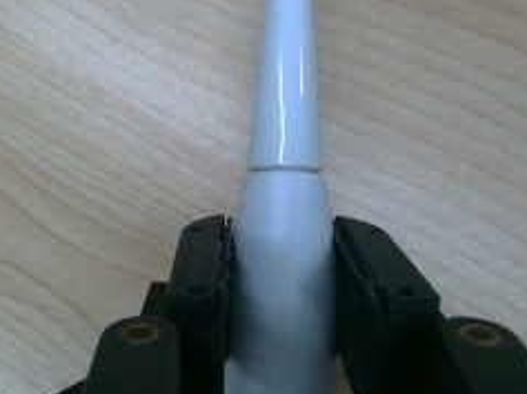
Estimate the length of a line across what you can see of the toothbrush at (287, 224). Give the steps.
Actual size ≈ 1.8 cm
Opposite edges: (234, 224), (332, 224)
Size in pixels = 332 − 234 = 98 px
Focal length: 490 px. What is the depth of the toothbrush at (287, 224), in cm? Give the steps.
Depth = focal length × actual size / size in pixels = 490 × 1.8 / 98 = 9.0 cm
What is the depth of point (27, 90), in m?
0.126
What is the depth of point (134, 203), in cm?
12.2
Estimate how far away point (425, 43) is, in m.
0.119
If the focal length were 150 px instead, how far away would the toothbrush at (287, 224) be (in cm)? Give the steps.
Depth = focal length × actual size / size in pixels = 150 × 1.8 / 98 = 2.8 cm
